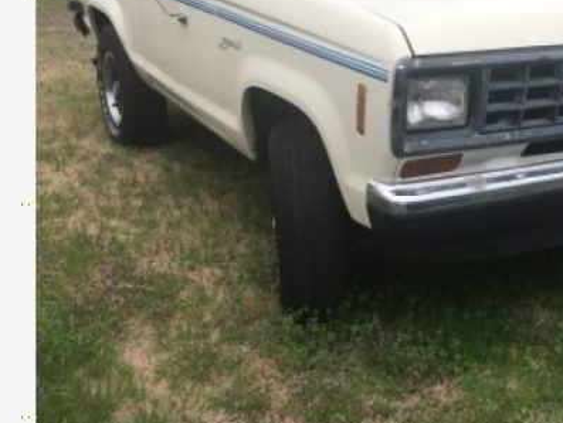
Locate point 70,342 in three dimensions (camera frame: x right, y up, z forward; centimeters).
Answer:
(-78, -49, 347)

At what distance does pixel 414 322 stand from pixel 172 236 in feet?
4.82

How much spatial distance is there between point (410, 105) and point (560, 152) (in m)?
0.66

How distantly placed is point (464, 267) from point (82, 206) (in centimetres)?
212

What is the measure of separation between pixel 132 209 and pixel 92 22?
5.48 ft

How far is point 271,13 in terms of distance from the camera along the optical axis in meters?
3.31

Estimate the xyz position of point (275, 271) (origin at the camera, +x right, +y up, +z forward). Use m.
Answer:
(-0.02, -0.27, 3.98)

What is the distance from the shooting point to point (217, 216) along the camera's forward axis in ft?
15.3

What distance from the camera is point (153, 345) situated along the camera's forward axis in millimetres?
3513

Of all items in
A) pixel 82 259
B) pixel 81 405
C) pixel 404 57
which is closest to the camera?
pixel 404 57

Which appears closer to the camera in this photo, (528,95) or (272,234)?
(528,95)

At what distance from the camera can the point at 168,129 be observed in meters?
6.08

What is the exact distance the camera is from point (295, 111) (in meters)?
3.33

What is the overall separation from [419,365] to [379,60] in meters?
1.18

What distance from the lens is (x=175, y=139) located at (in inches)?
237

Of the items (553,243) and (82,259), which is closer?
(553,243)

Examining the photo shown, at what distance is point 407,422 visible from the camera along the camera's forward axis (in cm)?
294

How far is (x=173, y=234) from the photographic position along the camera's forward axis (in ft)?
14.6

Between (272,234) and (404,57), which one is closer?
(404,57)

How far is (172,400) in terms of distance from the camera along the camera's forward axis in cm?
314

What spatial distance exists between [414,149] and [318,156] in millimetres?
560

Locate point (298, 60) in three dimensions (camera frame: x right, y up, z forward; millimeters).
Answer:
(62, 536, 3166)

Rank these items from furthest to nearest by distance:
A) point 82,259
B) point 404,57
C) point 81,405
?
1. point 82,259
2. point 81,405
3. point 404,57
